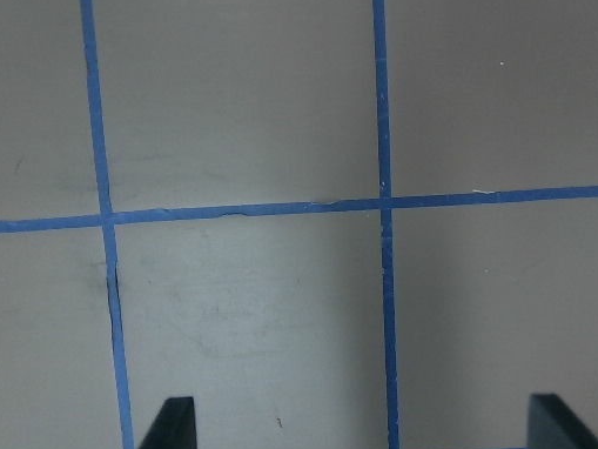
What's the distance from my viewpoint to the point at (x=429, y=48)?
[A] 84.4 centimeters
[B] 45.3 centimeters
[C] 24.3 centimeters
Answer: B
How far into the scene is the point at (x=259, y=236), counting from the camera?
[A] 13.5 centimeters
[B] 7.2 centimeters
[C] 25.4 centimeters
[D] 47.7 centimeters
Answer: D
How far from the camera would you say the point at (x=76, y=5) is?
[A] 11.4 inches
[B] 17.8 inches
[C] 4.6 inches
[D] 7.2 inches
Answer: B
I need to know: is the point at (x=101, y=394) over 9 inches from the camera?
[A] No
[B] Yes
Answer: B
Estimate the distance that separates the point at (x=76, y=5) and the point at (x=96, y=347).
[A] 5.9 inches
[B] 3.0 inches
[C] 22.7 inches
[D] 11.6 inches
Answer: D
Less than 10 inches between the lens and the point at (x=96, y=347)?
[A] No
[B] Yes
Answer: A
